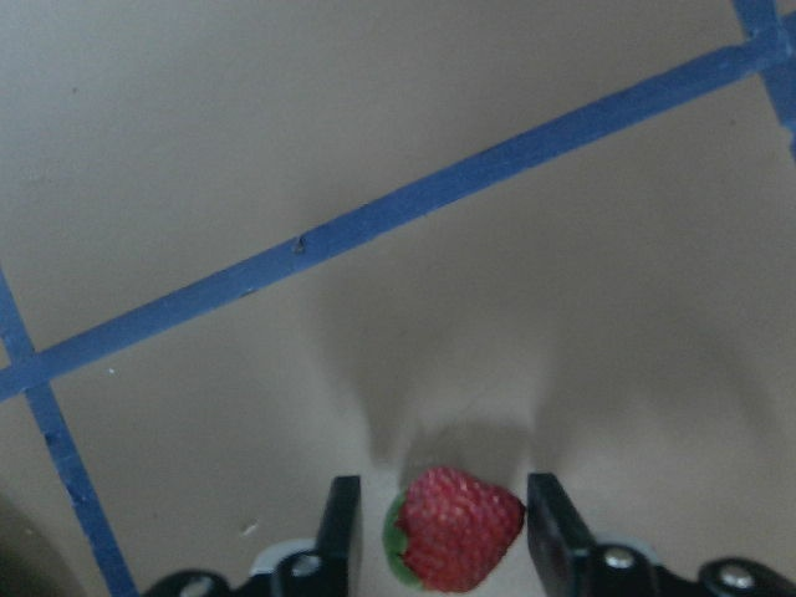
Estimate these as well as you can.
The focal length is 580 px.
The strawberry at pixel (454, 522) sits 1.2 cm from the gripper's fingertips.
